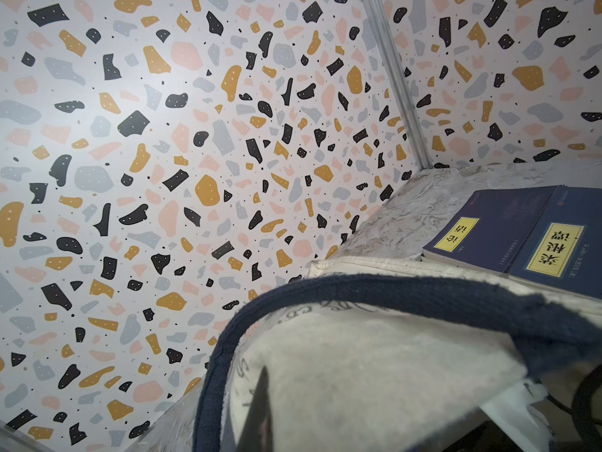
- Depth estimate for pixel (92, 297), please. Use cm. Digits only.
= 48.4
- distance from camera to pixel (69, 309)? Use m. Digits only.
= 0.466
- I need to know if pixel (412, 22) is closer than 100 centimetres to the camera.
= yes
